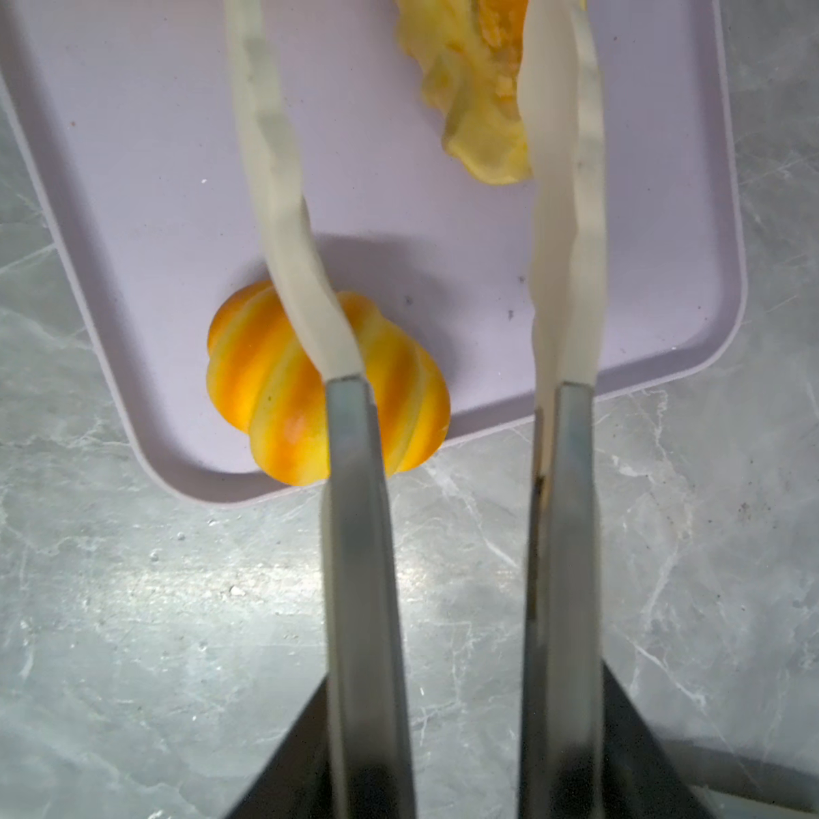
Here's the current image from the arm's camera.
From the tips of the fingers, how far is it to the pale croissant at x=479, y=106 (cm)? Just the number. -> 14.9
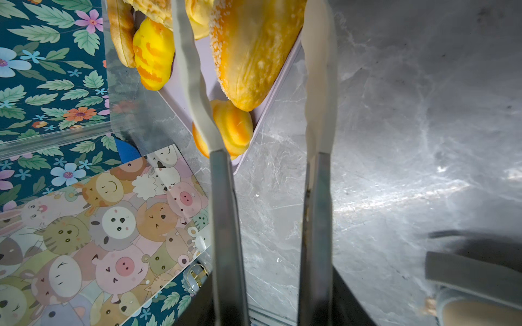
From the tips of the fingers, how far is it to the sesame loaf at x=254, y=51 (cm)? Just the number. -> 12.1
